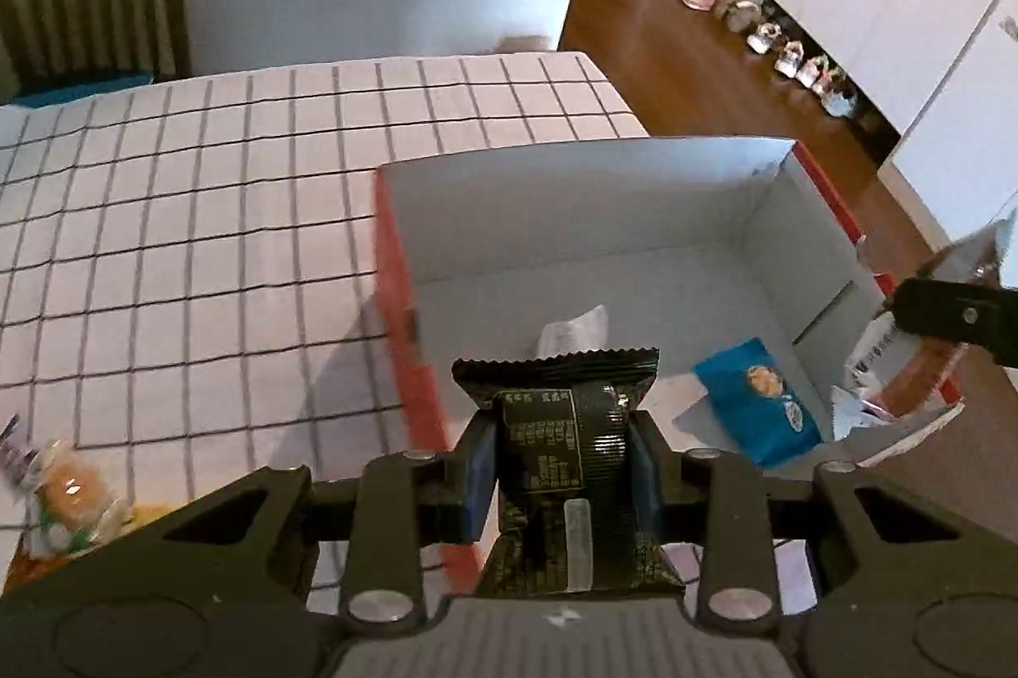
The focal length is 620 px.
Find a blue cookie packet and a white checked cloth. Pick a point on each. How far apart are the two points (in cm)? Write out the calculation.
Blue cookie packet: at (756, 407), depth: about 35.3 cm
White checked cloth: at (142, 270), depth: about 34.3 cm
Gap across the image: about 40.8 cm
Depth gap = 35.3 - 34.3 = 1.0 cm
Distance = sqrt(gap across the image^2 + depth gap^2) = sqrt(40.8^2 + 1.0^2) = 40.8 cm
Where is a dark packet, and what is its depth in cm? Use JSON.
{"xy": [570, 536], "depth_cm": 11.3}
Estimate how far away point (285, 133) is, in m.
0.44
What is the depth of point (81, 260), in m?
0.33
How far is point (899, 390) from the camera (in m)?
0.17
